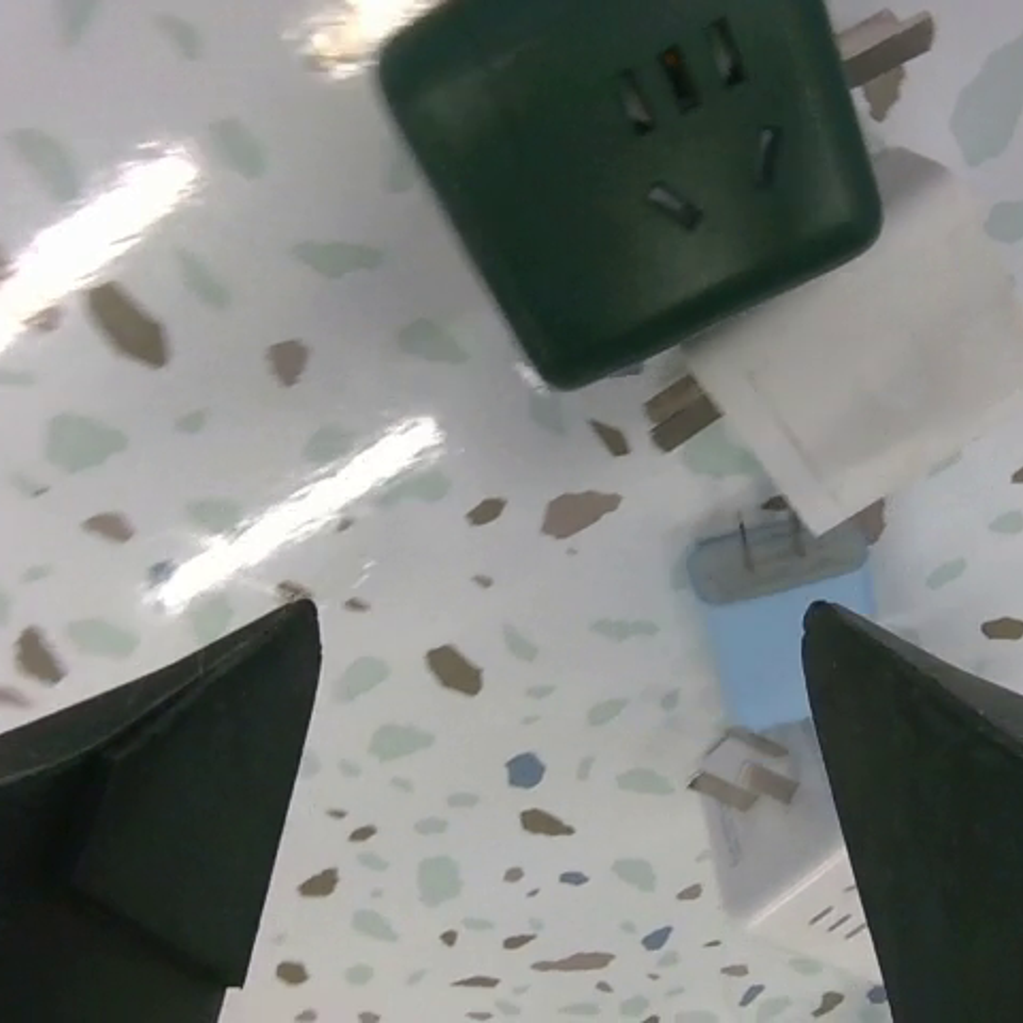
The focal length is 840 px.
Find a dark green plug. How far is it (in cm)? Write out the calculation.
Pixel: (646, 165)
Opposite edges: (455, 223), (833, 41)
Apparent size = sqrt((833 - 455)^2 + (223 - 41)^2) = 420 px
Real size ≈ 5.5 cm
Depth = focal length * real size / apparent size = 840 * 5.5 / 420 = 11.0 cm
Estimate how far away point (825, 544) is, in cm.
19.7
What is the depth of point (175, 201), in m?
0.17
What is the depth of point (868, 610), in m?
0.20
